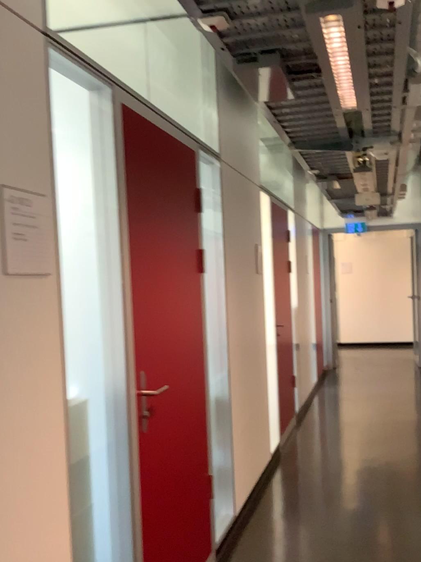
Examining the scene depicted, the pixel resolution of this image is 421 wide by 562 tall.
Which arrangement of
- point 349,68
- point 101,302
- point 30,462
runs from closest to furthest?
point 30,462, point 101,302, point 349,68

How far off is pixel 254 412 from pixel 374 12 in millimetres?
2888

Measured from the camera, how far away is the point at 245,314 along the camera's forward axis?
14.3 ft

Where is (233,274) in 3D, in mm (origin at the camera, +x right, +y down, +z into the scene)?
(144, -41, 4136)

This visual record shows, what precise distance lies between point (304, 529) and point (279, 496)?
602 millimetres

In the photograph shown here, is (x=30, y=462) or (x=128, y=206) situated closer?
(x=30, y=462)

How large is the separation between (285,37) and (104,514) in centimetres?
180

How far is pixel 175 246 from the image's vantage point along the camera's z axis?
2961 millimetres

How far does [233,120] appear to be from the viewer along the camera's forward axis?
4361mm

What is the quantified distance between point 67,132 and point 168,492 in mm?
1502

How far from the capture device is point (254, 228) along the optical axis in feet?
15.3

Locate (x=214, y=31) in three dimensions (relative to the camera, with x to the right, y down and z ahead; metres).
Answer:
(0.02, -0.87, 2.34)

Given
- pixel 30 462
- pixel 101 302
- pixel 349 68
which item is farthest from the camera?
pixel 349 68

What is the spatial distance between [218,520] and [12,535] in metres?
2.09

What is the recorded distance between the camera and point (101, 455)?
2296mm

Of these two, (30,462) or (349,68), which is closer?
(30,462)

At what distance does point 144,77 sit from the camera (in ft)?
12.7

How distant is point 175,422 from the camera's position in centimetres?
288

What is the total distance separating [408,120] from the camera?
3.69 meters

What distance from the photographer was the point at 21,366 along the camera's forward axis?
165 centimetres

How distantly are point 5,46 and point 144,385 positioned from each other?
1.32m

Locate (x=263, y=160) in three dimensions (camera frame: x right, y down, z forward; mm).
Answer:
(400, -893, 4921)

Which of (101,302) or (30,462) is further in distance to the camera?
(101,302)
